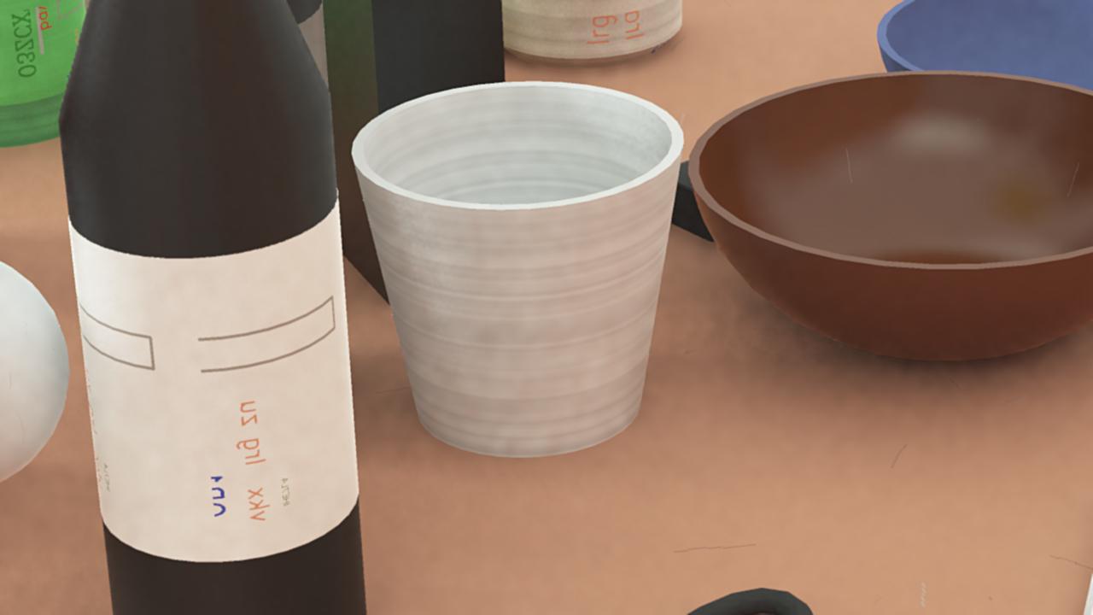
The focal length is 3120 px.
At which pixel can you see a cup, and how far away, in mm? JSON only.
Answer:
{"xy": [523, 280], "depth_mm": 794}

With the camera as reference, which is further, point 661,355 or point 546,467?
point 661,355

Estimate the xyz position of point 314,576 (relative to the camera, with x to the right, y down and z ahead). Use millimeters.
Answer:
(-53, 61, 714)

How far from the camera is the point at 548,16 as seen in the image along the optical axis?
106.9 centimetres

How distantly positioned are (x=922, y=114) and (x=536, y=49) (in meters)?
0.18

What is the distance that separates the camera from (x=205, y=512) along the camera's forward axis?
697mm

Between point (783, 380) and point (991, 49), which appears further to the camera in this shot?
point (991, 49)

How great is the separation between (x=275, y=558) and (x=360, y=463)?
123mm

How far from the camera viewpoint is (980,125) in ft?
3.08

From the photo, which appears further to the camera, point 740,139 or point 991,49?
point 991,49

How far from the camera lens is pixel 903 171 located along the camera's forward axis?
93.9cm

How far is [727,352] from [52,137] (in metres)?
0.28

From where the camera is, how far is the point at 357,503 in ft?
2.39

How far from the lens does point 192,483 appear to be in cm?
69.4

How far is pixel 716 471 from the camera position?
815 mm

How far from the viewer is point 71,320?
2.993 feet

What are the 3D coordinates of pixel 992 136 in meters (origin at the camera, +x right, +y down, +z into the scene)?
(0.134, -0.051, 0.936)

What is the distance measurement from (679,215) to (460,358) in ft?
0.53
